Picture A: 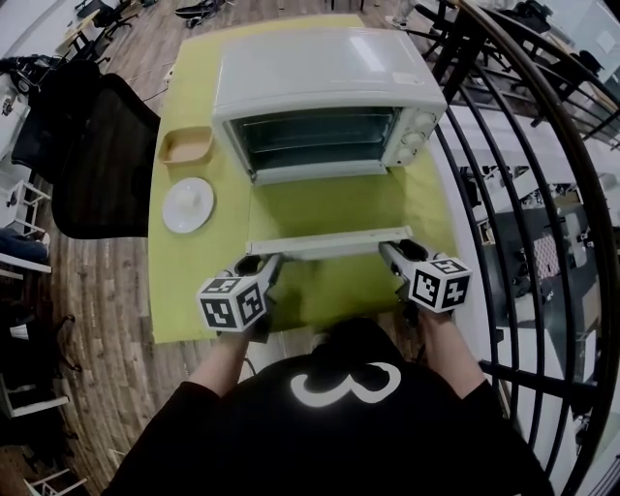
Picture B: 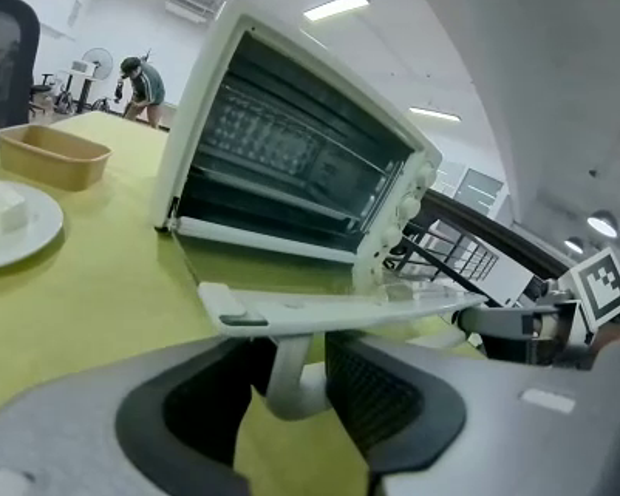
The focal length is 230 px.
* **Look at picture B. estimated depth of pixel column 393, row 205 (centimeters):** 40
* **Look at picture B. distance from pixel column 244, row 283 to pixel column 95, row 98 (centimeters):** 588
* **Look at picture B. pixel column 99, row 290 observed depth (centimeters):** 15
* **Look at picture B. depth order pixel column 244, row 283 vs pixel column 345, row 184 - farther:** pixel column 345, row 184
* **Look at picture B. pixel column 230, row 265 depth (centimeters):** 27
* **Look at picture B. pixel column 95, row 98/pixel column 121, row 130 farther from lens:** pixel column 95, row 98
